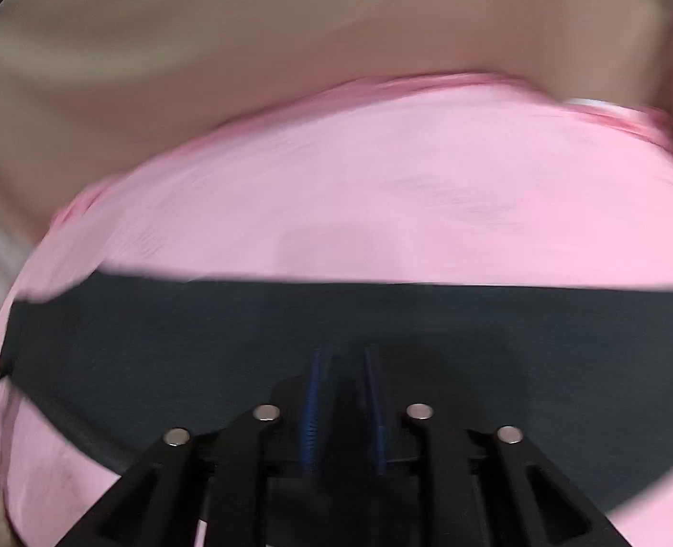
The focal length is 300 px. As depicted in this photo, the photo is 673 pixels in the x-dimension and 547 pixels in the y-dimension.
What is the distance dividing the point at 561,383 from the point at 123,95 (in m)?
0.58

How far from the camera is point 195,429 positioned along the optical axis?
0.554 ft

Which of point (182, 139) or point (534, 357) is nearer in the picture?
point (534, 357)

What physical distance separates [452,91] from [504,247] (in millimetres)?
273

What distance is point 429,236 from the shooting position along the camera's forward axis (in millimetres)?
214

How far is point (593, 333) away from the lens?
0.448ft

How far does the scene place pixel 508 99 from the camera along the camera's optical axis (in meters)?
0.30

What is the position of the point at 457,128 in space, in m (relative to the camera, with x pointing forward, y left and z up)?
(0.281, -0.134, 0.163)

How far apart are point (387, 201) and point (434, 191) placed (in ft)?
0.14

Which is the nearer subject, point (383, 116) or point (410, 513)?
point (410, 513)

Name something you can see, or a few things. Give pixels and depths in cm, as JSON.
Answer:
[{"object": "pants", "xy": [340, 325], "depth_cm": 19.4}]

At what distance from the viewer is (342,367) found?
175 mm

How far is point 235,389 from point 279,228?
0.15 m

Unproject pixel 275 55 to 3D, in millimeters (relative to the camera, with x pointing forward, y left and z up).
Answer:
(291, 78, 275)

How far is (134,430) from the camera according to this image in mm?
175

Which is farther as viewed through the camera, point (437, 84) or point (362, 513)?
point (437, 84)

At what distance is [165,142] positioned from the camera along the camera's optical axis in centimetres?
40.6

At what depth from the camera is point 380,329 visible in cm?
18.4
